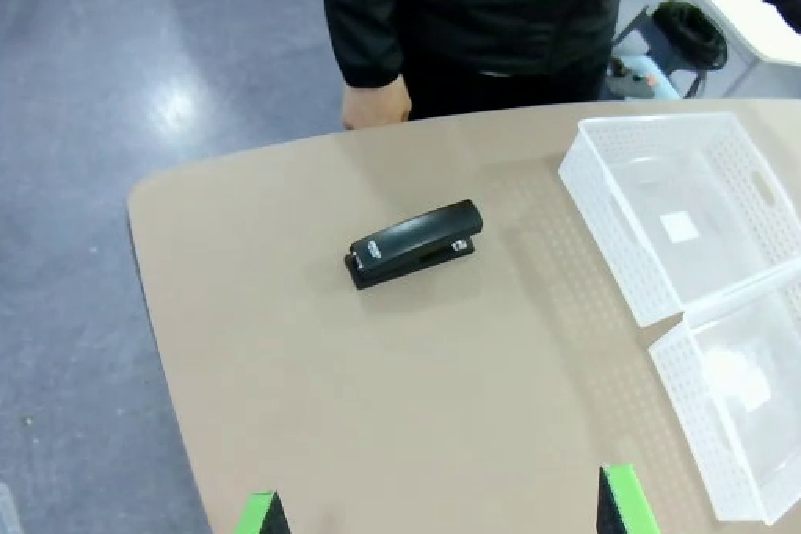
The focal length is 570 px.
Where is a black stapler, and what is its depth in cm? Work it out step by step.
Location: (431, 238)
Opposite edges: (346, 267), (482, 222)
Size in the image = √((482 − 346)² + (267 − 222)²) = 143 px
Real size ≈ 12.0 cm
Depth = focal length × real size ÷ size in the image = 570 × 12.0 ÷ 143 = 47.8 cm
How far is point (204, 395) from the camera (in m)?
0.424
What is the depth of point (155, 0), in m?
1.747
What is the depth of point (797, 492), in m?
0.436
